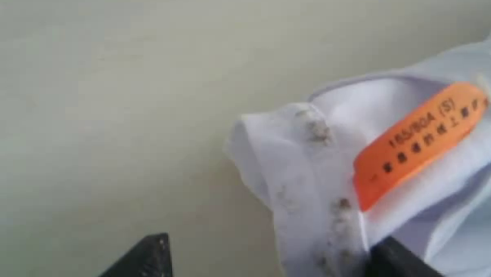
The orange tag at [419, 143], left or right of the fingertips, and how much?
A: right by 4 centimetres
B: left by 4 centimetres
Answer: A
